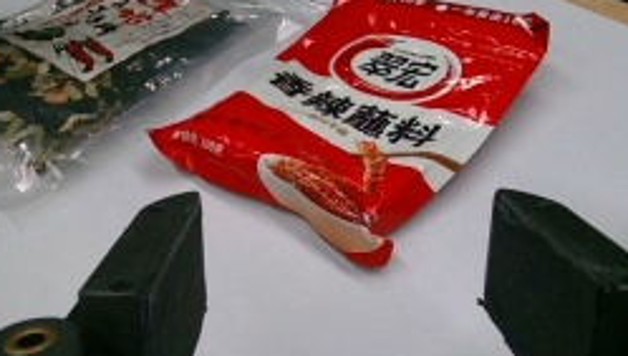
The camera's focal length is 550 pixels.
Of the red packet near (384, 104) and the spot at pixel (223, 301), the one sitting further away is the red packet near (384, 104).
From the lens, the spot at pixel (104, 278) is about 0.070 m away.
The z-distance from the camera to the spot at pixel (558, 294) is 0.080 m.
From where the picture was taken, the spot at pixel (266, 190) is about 0.271 m away.
